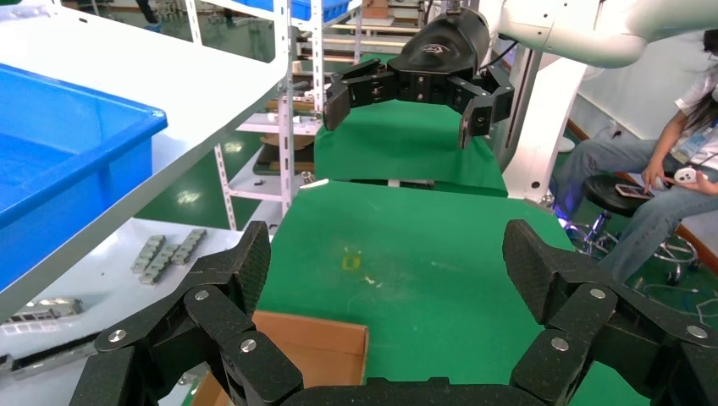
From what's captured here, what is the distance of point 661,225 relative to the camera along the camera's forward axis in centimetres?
157.7

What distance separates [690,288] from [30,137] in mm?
2583

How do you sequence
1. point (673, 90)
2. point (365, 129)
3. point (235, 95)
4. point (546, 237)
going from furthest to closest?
point (673, 90) > point (365, 129) > point (546, 237) > point (235, 95)

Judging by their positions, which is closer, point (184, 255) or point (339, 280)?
point (339, 280)

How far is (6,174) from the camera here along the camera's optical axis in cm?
33.8

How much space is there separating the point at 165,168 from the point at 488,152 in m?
1.213

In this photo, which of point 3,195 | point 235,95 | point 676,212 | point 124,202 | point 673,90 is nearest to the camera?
point 3,195

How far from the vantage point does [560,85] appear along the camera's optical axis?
5.451ft

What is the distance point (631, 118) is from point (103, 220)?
131.39 inches

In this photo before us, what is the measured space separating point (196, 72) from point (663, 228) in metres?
1.892

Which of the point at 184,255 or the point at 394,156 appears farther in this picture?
the point at 394,156

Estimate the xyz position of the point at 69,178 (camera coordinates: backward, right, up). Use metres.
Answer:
(-0.257, -0.205, 0.020)

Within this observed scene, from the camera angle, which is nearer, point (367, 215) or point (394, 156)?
point (367, 215)

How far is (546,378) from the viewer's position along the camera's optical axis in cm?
7.5

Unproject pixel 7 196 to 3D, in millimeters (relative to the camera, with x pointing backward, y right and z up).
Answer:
(-229, -221, 7)

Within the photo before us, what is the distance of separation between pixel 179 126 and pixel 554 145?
70.50 inches

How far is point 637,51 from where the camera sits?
0.501 metres

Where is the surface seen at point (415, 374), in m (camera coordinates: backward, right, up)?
(-0.508, 0.076, -0.231)

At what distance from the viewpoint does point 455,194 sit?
35.65 inches

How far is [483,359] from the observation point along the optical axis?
531 mm

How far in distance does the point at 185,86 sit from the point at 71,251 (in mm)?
372

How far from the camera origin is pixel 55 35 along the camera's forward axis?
63.8 centimetres

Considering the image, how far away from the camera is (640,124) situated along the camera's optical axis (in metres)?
2.606
